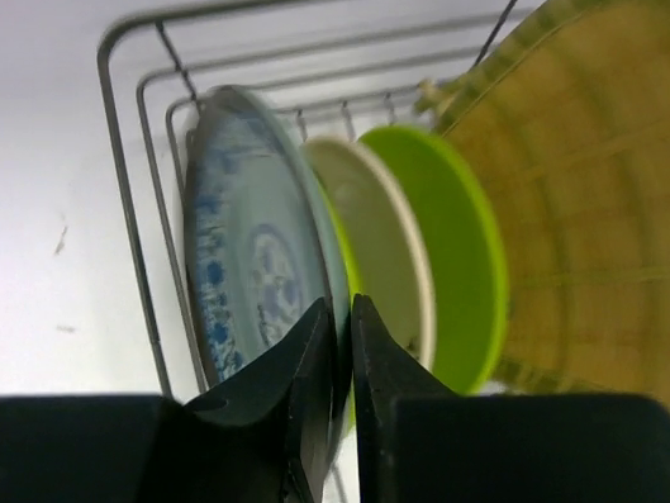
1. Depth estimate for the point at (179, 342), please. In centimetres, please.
It's about 31.7 cm away.
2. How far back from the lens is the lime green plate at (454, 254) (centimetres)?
Depth: 21.2 cm.
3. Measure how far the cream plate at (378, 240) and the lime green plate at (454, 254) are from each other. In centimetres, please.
approx 3.3 cm
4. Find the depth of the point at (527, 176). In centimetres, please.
Roughly 23.9 cm.
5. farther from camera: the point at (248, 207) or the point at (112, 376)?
The point at (112, 376), by depth.
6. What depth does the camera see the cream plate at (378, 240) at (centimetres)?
I'd estimate 21.6 cm.
